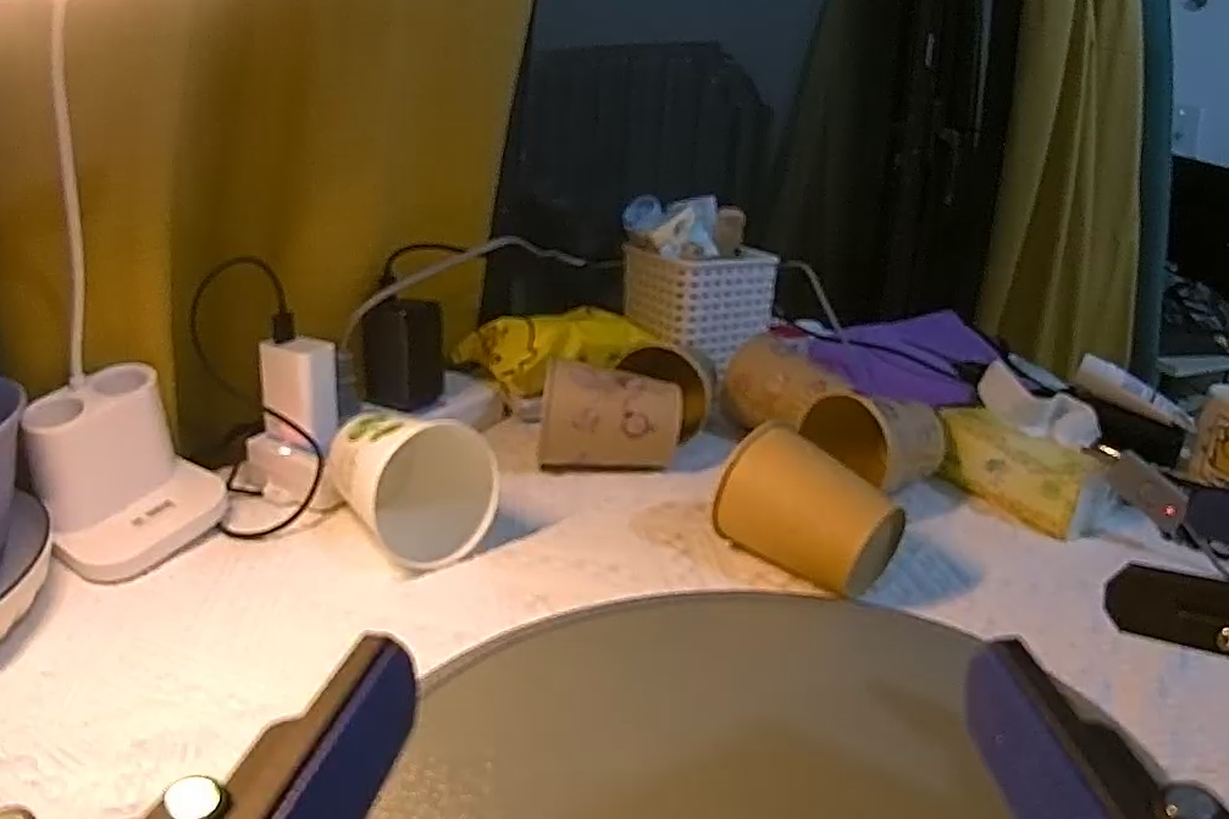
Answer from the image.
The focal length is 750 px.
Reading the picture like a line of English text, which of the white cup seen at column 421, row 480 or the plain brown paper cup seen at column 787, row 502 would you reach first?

The white cup

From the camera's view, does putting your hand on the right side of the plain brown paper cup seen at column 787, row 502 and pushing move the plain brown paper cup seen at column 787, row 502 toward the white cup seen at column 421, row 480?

Yes

